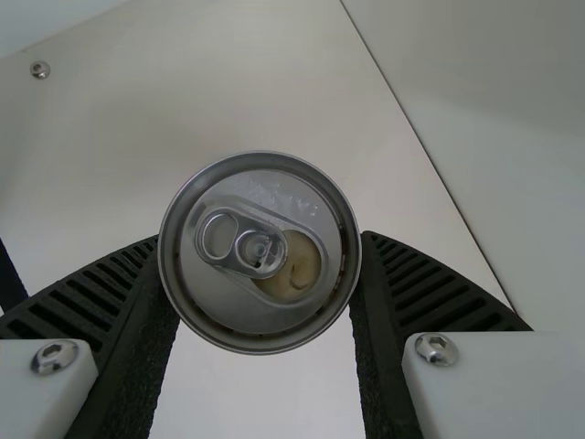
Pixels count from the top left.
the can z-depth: 0.095 meters
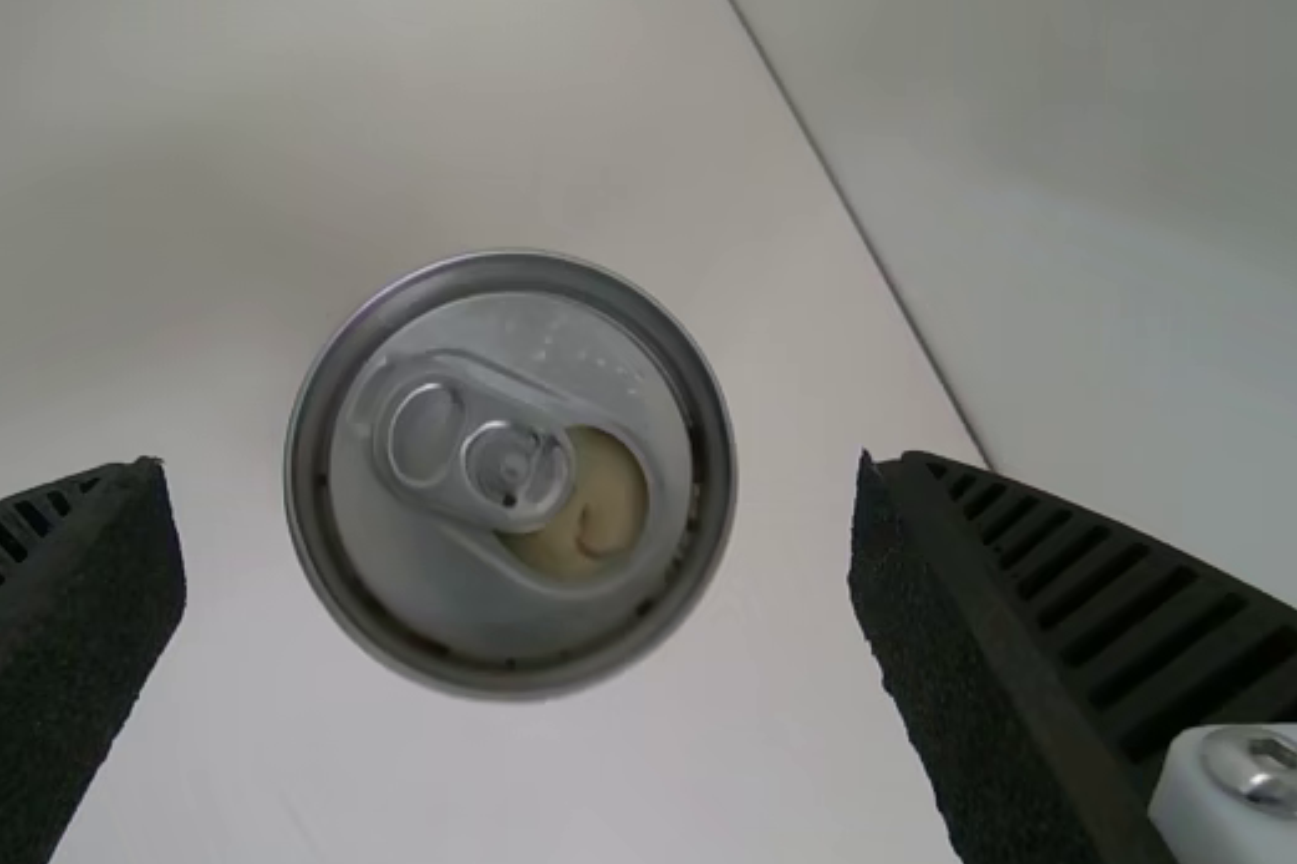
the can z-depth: 0.265 meters
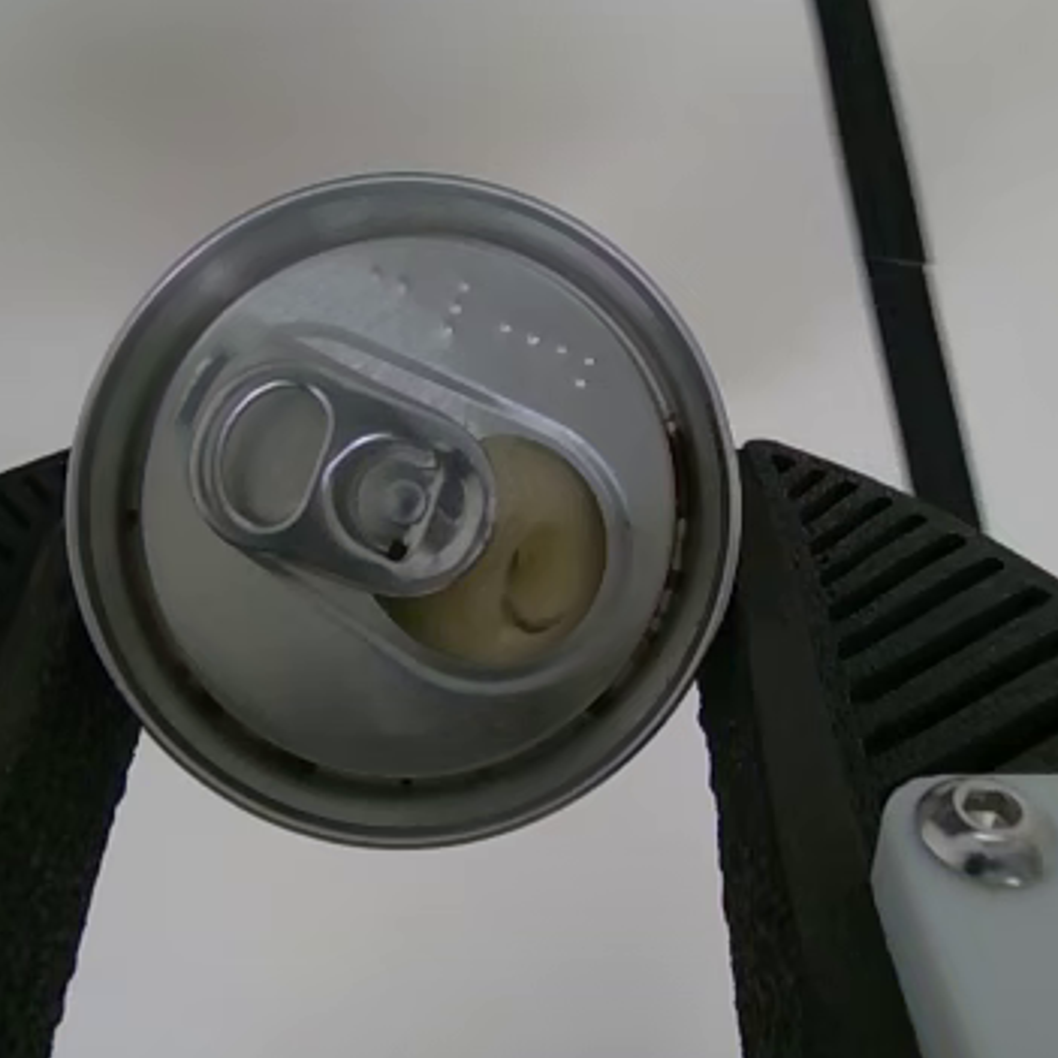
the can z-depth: 0.094 meters
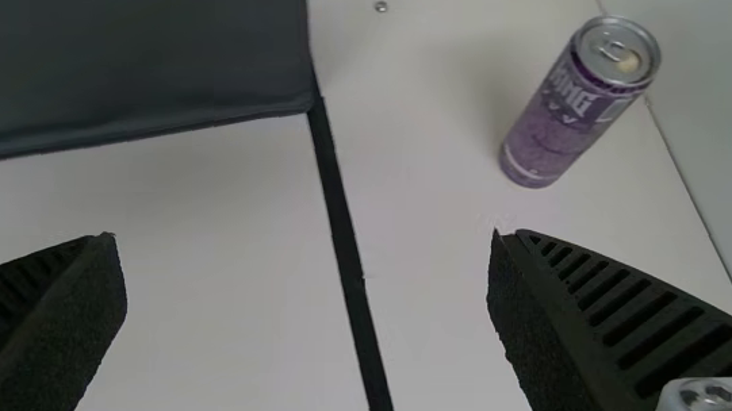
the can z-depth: 0.330 meters
